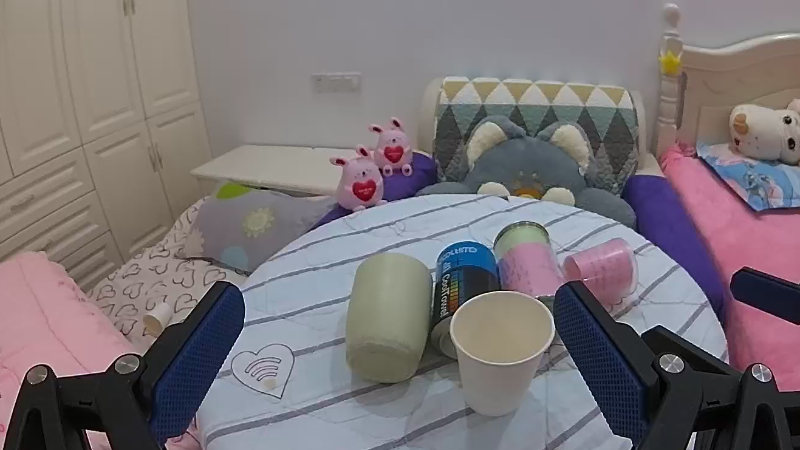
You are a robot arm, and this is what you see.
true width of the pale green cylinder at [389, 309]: 2.7 inches.
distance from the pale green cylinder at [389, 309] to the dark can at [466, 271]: 3.4 inches.
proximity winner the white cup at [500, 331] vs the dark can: The white cup.
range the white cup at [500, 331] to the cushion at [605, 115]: 38.6 inches.
